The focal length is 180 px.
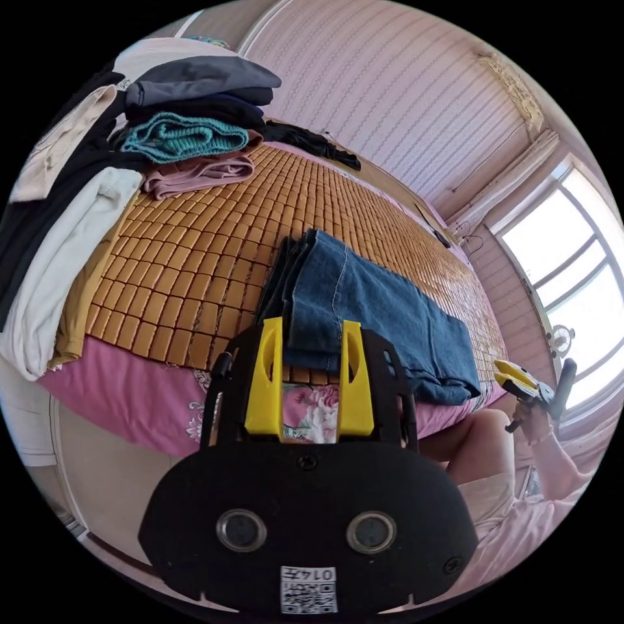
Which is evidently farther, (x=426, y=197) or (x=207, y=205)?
(x=426, y=197)

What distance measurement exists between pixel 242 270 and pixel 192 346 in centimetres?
14.9

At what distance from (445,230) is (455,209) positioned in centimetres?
81.2

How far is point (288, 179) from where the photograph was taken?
50.0 cm

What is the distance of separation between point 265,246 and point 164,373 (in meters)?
0.28

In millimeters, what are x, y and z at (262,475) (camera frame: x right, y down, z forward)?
(-16, 47, 41)

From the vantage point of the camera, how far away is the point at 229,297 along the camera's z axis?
0.853 feet

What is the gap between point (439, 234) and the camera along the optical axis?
1.12 metres

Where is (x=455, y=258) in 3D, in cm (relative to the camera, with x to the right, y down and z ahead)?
(102.7, -43.5, 107.9)

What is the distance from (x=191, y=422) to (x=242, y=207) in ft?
1.39

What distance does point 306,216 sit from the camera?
17.36 inches

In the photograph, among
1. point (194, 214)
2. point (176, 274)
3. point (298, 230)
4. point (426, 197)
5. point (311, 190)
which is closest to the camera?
point (176, 274)

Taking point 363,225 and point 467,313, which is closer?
point 363,225

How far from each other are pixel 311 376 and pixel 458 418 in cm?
54.8

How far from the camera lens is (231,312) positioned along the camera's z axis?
0.826ft

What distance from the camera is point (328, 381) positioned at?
0.902ft

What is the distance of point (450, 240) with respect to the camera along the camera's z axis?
52.59 inches

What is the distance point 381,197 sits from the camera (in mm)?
855

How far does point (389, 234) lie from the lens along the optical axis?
0.64m

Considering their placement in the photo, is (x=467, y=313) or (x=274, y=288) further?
(x=467, y=313)

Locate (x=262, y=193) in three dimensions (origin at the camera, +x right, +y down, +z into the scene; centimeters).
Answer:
(-14.3, -32.8, 40.7)

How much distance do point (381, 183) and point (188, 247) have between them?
53.17 inches

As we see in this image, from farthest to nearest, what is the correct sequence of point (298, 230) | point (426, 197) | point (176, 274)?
point (426, 197) > point (298, 230) > point (176, 274)
